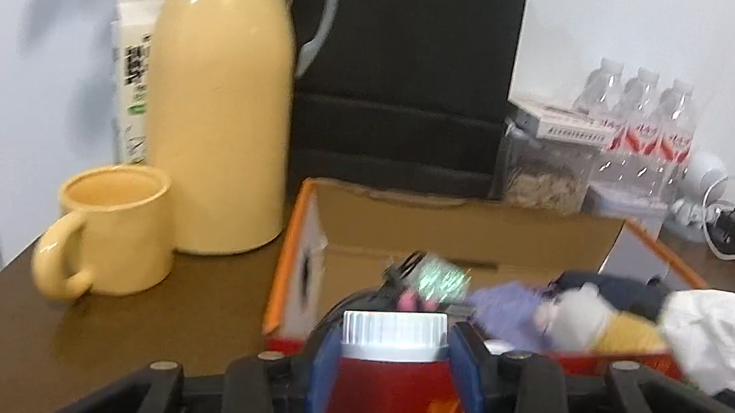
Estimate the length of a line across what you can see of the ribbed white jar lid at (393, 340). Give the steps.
Real size ≈ 1.4 cm
Edge pixels: (393, 362), (395, 312)
Apparent size = sqrt((395 - 393)^2 + (362 - 312)^2) = 50 px
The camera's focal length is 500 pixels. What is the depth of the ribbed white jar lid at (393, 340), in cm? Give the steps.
Depth = focal length * real size / apparent size = 500 * 1.4 / 50 = 14.0 cm
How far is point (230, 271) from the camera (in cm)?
40.8
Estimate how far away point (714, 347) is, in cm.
17.6
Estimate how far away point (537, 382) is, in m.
0.089
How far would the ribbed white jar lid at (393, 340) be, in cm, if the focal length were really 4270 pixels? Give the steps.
Depth = focal length * real size / apparent size = 4270 * 1.4 / 50 = 119.6 cm
